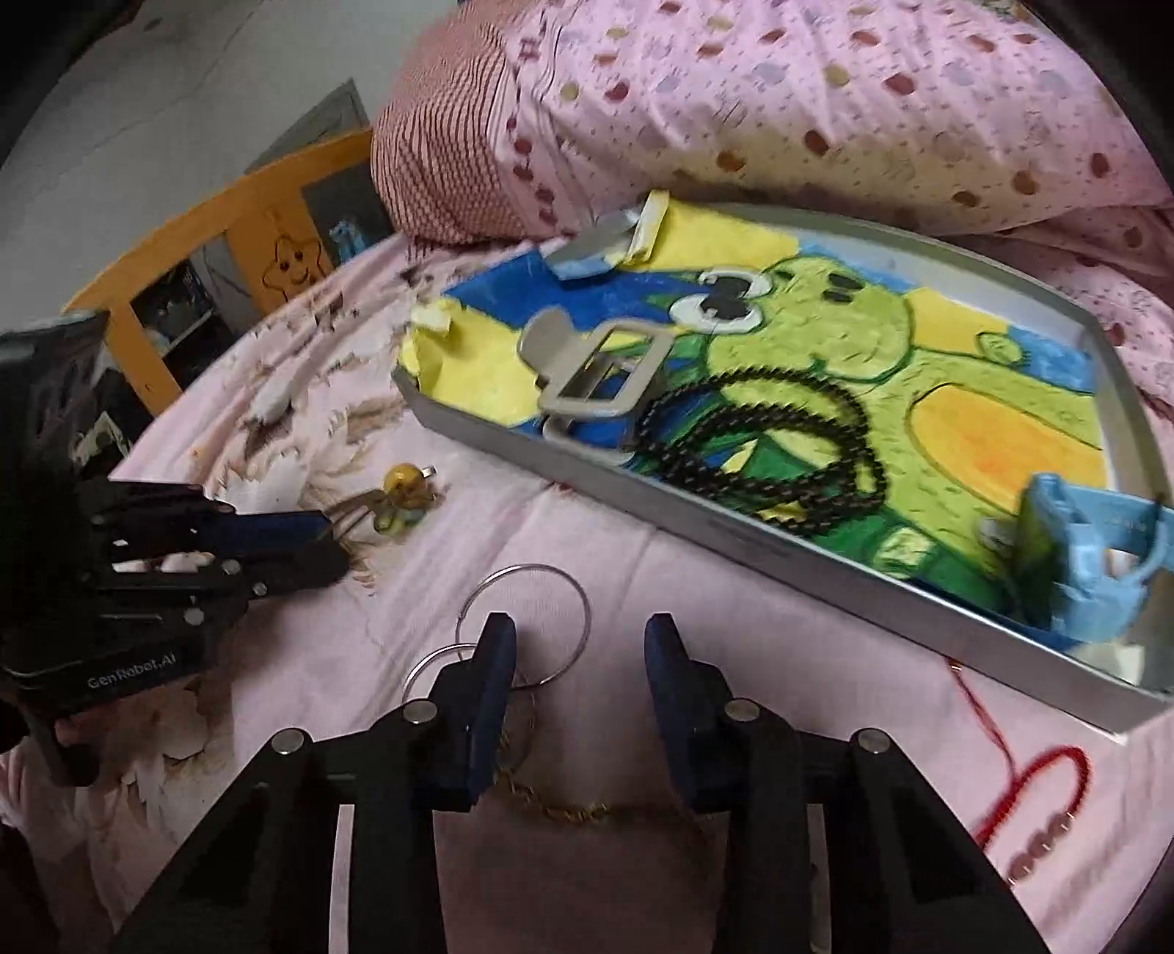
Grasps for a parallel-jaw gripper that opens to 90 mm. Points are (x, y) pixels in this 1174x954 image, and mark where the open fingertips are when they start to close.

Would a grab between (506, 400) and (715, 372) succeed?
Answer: Yes

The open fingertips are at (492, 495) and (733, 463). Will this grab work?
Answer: No

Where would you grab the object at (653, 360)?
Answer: [[531, 377], [689, 398]]

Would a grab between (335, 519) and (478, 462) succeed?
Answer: No

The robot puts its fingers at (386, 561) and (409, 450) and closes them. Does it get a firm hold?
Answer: Yes

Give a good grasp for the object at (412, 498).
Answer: [[401, 544], [405, 459]]

